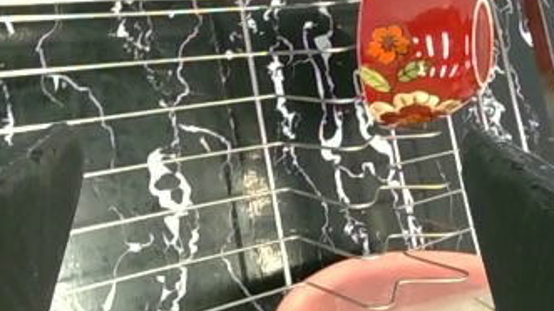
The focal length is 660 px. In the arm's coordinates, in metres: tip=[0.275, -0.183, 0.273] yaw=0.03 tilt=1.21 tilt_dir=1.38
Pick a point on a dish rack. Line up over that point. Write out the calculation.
Dish rack: pixel (189, 42)
Where the gripper would land: (38, 206)
Offset right in the picture ≈ 0.085 m
Offset up in the picture ≈ 0.110 m
Picture right, in the arm's axes = (cos(yaw), sin(yaw)) = (cos(0.03), sin(0.03)) = (1.000, 0.030)
Picture up, in the arm's axes = (-sin(yaw), cos(yaw)) = (-0.030, 1.000)
Move = offset right · picture right + offset up · picture up = 0.085 · (1.000, 0.030) + 0.110 · (-0.030, 1.000) = (0.082, 0.113) m
Goal = tip + move = (0.275, -0.183) + (0.082, 0.113) = (0.357, -0.070) m
Length of the move = √(0.082² + 0.113²) = 0.140 m
Lined up already (within 0.02 m)? 0.140 ≥ 0.02, so no
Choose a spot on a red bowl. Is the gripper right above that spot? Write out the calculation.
Red bowl: pixel (427, 50)
Where the gripper would land: (38, 206)
Offset right in the picture ≈ 0.190 m
Offset up in the picture ≈ 0.093 m
Picture right, in the arm's axes = (cos(yaw), sin(yaw)) = (cos(0.03), sin(0.03)) = (1.000, 0.030)
Picture up, in the arm's axes = (-sin(yaw), cos(yaw)) = (-0.030, 1.000)
Move = offset right · picture right + offset up · picture up = 0.190 · (1.000, 0.030) + 0.093 · (-0.030, 1.000) = (0.187, 0.099) m
Goal = tip + move = (0.275, -0.183) + (0.187, 0.099) = (0.462, -0.084) m
Length of the move = √(0.187² + 0.099²) = 0.212 m
Lined up (within 0.02 m)? 0.212 ≥ 0.02, so no
